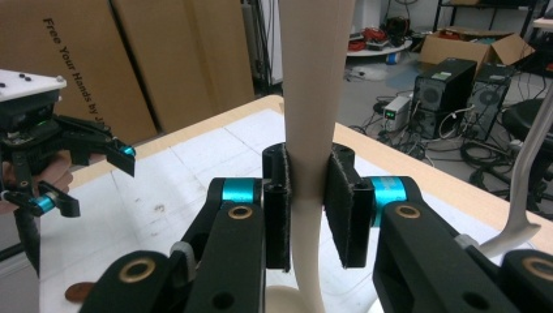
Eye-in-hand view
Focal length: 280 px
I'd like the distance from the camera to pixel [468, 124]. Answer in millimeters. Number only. 1558
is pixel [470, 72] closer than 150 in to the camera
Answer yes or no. Yes
